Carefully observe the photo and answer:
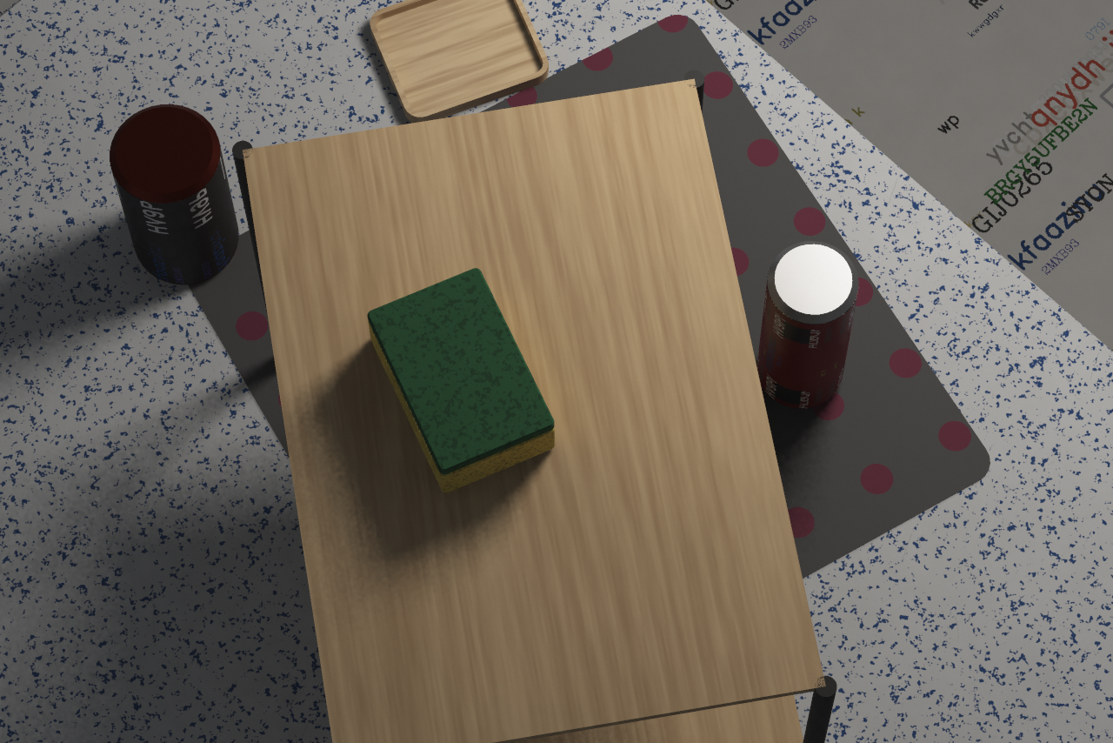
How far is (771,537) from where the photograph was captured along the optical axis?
1.670 metres

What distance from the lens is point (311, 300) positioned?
1726 millimetres

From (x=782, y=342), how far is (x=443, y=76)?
0.318 metres

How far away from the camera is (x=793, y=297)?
1.884 meters

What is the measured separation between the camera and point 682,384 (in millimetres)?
1705

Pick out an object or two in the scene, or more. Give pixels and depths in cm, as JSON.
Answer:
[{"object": "sponge", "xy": [461, 380], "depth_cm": 167.1}]

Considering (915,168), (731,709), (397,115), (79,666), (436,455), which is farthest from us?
(915,168)

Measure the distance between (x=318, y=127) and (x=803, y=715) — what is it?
0.492 m

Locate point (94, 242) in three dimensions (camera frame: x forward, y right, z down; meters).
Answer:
(2.051, -0.290, -0.081)

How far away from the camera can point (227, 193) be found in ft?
6.505

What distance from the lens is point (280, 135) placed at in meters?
2.080

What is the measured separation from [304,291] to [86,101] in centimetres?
42.1

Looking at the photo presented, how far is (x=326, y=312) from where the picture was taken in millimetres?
1723

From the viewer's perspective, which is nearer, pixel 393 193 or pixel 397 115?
pixel 393 193

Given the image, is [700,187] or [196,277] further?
[196,277]

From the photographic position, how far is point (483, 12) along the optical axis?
211.1 cm

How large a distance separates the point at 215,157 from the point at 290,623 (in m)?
0.281

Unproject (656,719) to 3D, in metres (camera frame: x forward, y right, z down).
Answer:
(1.775, 0.055, 0.189)
